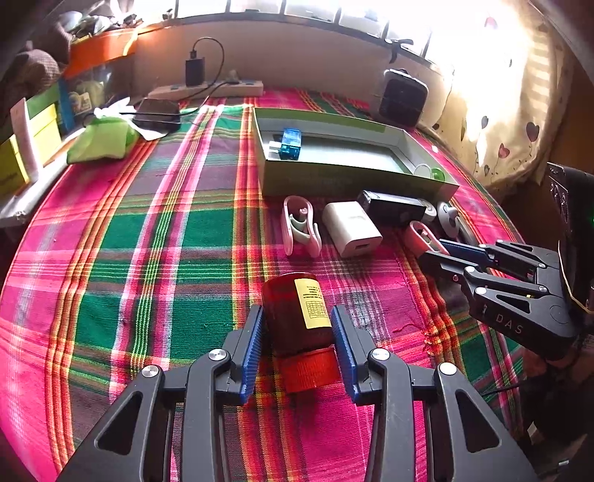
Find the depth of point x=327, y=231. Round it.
about 7 in
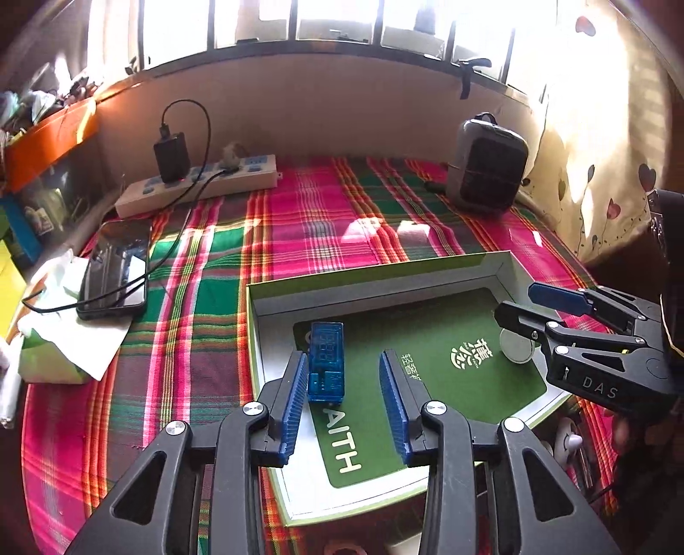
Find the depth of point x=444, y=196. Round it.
about 14 in
